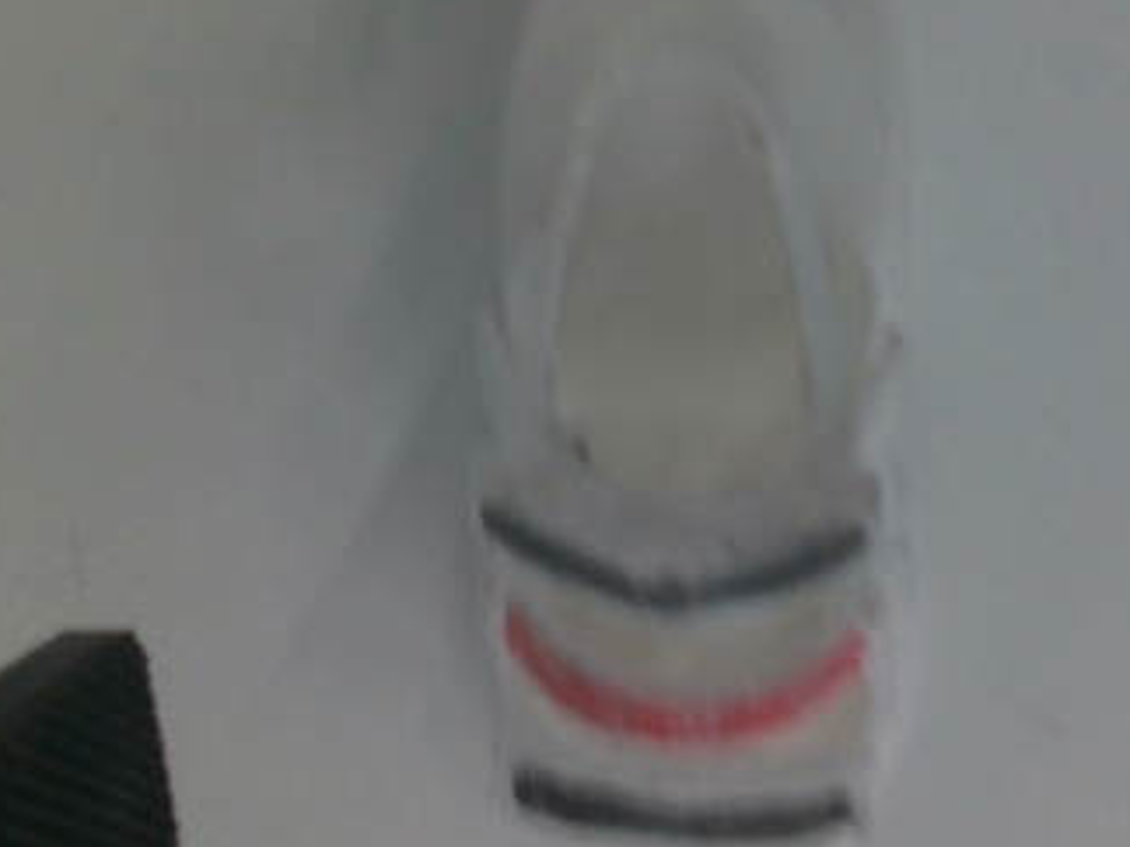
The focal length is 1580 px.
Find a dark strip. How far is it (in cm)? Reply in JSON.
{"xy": [585, 806], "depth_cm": 19.4}
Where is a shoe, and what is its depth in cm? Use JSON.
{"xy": [694, 547], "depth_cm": 18.0}
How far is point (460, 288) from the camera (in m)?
0.201
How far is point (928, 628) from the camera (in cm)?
21.0
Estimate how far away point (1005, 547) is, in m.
0.205
